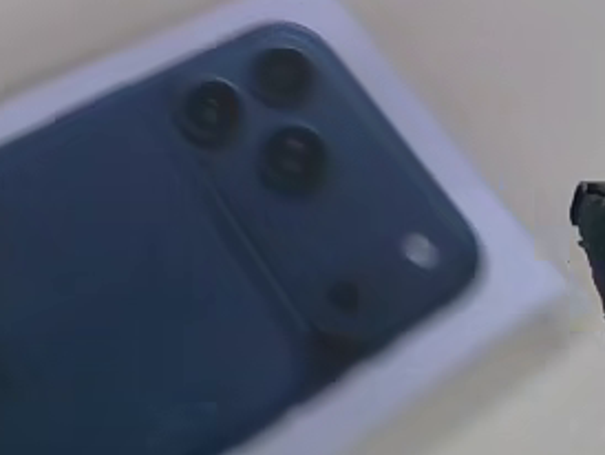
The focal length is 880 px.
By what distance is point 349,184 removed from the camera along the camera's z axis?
18.9 cm

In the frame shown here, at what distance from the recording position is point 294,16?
207 mm

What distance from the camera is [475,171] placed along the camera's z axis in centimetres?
19.8

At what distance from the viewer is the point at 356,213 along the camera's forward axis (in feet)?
0.612

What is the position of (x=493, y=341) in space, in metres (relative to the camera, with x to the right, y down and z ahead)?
(0.037, 0.022, 0.180)

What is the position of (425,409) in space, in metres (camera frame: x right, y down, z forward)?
(0.023, 0.034, 0.172)

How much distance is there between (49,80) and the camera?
18.5 centimetres

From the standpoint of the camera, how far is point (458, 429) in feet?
0.562

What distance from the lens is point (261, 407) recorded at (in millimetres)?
166

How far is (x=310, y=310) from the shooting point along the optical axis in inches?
6.90

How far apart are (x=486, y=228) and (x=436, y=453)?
5.0 centimetres

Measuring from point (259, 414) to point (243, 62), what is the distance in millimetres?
79

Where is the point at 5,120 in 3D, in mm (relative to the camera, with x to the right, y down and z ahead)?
(-63, -23, 178)

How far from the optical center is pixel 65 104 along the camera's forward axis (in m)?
0.183
